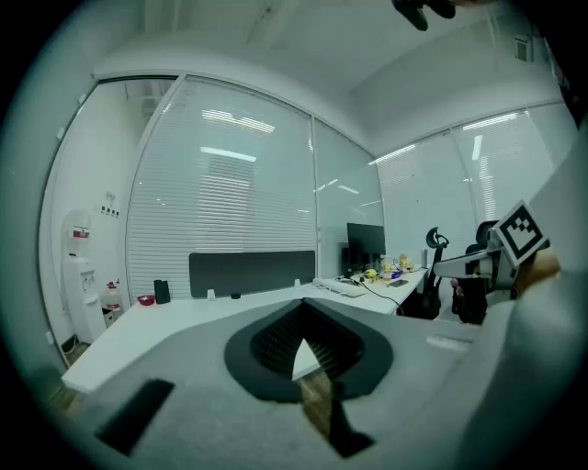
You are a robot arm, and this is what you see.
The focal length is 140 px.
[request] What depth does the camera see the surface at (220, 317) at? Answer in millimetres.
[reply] 475 mm.
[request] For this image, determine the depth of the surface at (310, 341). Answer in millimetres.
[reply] 94 mm.
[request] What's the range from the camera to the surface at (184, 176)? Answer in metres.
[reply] 0.623 m.
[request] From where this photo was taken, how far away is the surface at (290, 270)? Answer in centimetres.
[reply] 89.0 cm.
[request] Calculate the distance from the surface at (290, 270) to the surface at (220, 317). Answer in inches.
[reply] 19.9 in.
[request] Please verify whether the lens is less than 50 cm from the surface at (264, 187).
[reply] Nope.
